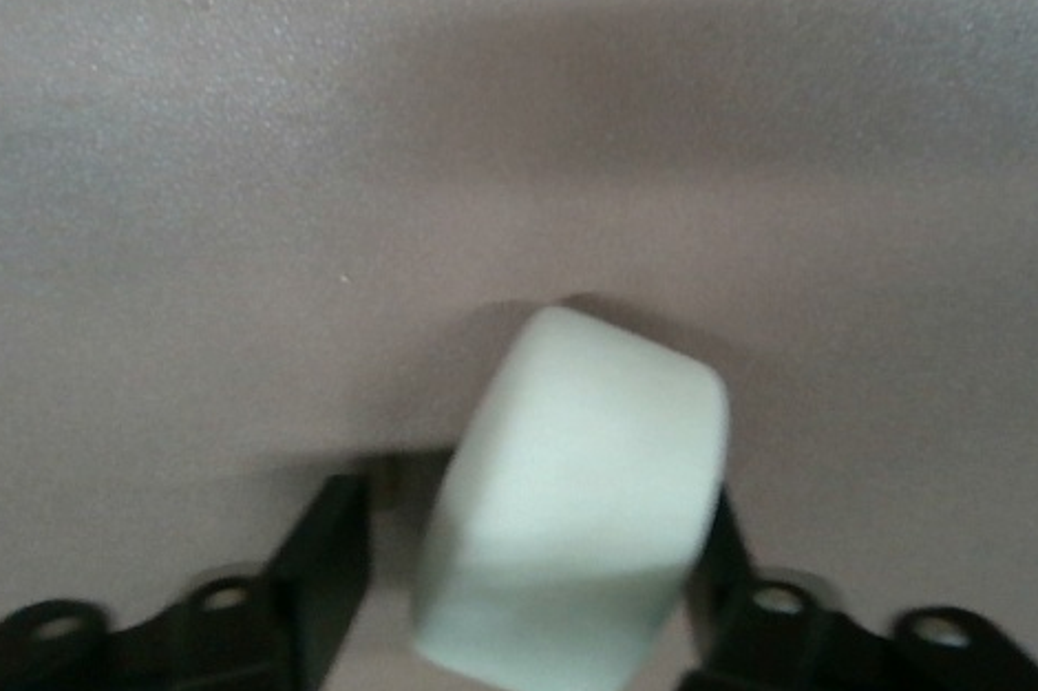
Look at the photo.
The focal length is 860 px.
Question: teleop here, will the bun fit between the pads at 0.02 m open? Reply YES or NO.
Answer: NO

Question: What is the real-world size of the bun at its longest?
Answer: Probably 0.056 m.

